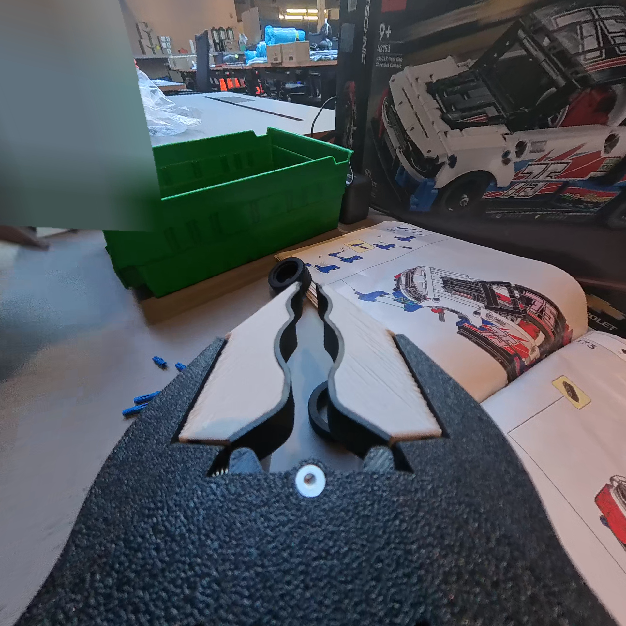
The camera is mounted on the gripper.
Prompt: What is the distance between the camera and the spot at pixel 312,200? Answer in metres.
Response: ~0.334 metres

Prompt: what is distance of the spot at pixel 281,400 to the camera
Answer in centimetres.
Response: ~7.2 centimetres

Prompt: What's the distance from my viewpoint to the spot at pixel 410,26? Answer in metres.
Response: ~0.284 metres

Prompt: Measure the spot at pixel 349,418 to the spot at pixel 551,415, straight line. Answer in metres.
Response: ~0.178 metres

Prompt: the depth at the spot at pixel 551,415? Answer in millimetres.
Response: ~168 millimetres

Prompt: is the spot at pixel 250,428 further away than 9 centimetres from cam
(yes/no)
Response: no

